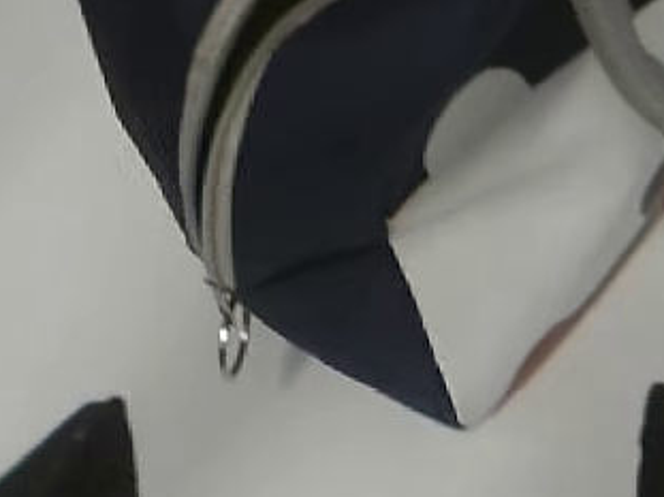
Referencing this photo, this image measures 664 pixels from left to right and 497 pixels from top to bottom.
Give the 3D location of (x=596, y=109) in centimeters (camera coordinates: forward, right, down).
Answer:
(32.5, 8.3, -4.4)

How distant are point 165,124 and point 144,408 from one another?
6.66 inches

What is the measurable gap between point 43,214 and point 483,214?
21.8 cm

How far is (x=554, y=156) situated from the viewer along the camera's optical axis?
33.7 cm

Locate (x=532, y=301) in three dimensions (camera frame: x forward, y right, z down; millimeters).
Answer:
(368, 71, 19)

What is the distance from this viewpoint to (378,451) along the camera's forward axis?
0.394 m

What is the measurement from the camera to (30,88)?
19.73 inches

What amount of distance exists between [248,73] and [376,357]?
0.136 m

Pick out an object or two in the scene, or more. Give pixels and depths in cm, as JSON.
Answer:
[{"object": "white side panel", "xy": [528, 257], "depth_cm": 36.2}]

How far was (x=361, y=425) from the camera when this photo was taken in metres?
0.399

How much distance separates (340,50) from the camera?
0.796ft

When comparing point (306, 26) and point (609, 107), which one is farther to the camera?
point (609, 107)

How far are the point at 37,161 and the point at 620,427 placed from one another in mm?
279

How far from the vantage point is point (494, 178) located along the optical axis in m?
0.329

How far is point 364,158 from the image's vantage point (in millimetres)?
275

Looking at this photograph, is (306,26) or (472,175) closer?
(306,26)

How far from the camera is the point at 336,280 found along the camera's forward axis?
325 mm
